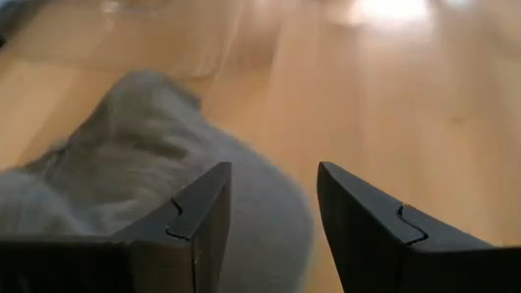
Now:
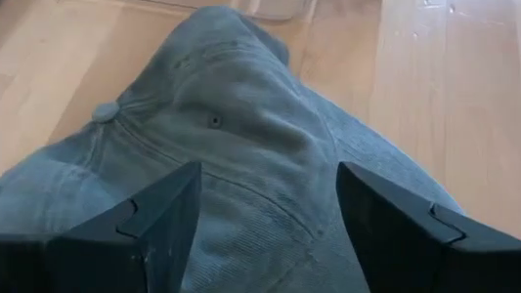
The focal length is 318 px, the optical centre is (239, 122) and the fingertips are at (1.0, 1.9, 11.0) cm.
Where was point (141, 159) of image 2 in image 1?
[85, 177]
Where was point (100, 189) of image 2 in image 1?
[55, 198]
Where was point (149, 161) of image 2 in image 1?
[92, 178]
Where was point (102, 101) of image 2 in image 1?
[58, 136]
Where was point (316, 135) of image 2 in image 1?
[215, 156]
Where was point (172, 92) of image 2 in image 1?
[110, 129]
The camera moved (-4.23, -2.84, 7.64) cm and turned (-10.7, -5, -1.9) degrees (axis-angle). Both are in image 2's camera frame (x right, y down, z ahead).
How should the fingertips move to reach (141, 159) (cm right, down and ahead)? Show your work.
Match in image 1: (85, 177)
Lens distortion: small
With the camera's turn undone = (85, 177) rotated by (10.7, 5, 1.9) degrees = (119, 112)
Disparity in y = 112 − 159 = -47 px
Pixels from centre = 112 − 122 = -10 px
Depth = (focal length × move down − pixels from centre × move ahead) / disparity = (318 × (-2.84) − (-10) × 7.64) / (-47) = (-903.12 − (-76.4)) / (-47) = -826.72 / (-47) = 17.6 cm
Right of the camera = (x − centre x) × depth / focal length = (141 − 239) × 17.6 / 318 = -5.4 cm
Down from the camera = (y − centre y) × depth / focal length = (159 − 122) × 17.6 / 318 = 2.0 cm
From the fingertips = (right, down, depth) − fingertips = (-5.4, 2.0, 17.6) − (1.0, 1.9, 11.0) = (-6.4, 0.1, 6.6) cm
Is that point where the fingertips would close? no
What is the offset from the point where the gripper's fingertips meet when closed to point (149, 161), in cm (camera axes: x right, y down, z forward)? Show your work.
Match in image 1: (92, 178)
Lens distortion: small
With the camera's turn undone = (92, 178) rotated by (10.7, 5, 1.9) degrees = (125, 113)
Disparity in y = 113 − 161 = -48 px
Pixels from centre = 113 − 122 = -9 px
Depth = (focal length × move down − pixels from centre × move ahead) / disparity = (318 × (-2.84) − (-9) × 7.64) / (-48) = (-903.12 − (-68.76)) / (-48) = -834.36 / (-48) = 17.4 cm
Right of the camera = (x − centre x) × depth / focal length = (149 − 239) × 17.4 / 318 = -4.9 cm
Down from the camera = (y − centre y) × depth / focal length = (161 − 122) × 17.4 / 318 = 2.1 cm
From the fingertips = (right, down, depth) − fingertips = (-4.9, 2.1, 17.4) − (1.0, 1.9, 11.0) = (-5.9, 0.2, 6.4) cm
Is that point where the fingertips would close? no
